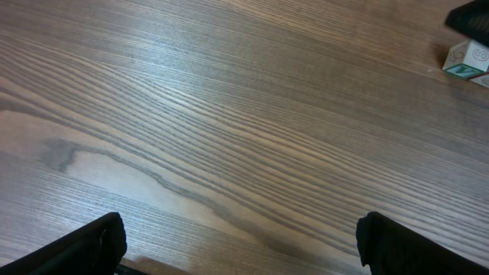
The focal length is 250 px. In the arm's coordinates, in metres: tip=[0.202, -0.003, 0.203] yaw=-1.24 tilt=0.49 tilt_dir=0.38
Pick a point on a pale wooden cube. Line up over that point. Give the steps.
Pale wooden cube: pixel (467, 58)
Spot straight below the gripper: (249, 171)
Offset right in the image ~ 0.248 m
Offset up in the image ~ 0.133 m
Image right, in the arm's axes = (cos(yaw), sin(yaw)) = (cos(-1.24), sin(-1.24)) = (0.325, -0.946)
Image up, in the arm's axes = (-sin(yaw), cos(yaw)) = (0.946, 0.325)
Move = offset right * image right + offset up * image up = 0.248 * (0.325, -0.946) + 0.133 * (0.946, 0.325) = (0.206, -0.191) m
New position = tip + move = (0.202, -0.003) + (0.206, -0.191) = (0.408, -0.194) m
Distance to move = sqrt(0.206**2 + (-0.191)**2) = 0.281 m
Lined up before moving (within 0.02 m)? 0.281 >= 0.02, so no
